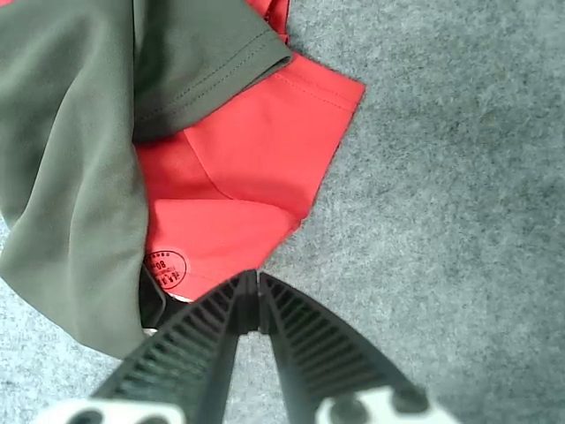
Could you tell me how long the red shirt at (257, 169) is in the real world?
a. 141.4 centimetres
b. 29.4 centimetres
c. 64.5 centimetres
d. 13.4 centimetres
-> d
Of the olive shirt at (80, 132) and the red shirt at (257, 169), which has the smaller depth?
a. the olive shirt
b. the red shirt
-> a
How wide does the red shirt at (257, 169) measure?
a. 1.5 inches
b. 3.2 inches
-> b
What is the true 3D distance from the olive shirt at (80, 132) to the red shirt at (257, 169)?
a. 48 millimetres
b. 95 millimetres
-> b
